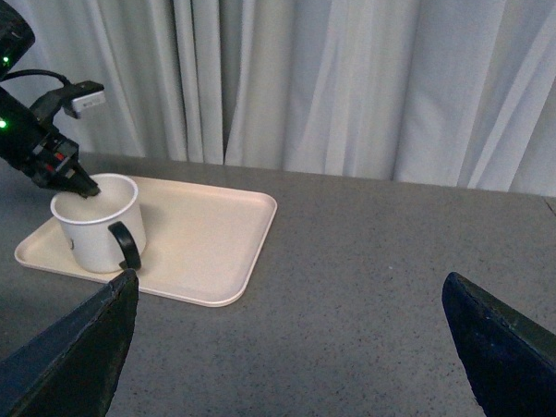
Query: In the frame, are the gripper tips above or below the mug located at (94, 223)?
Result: below
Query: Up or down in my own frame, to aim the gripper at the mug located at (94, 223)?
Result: down
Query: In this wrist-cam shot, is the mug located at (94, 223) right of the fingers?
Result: no
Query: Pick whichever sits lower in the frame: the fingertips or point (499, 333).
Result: point (499, 333)
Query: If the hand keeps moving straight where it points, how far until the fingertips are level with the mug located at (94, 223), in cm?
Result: approximately 24.9 cm
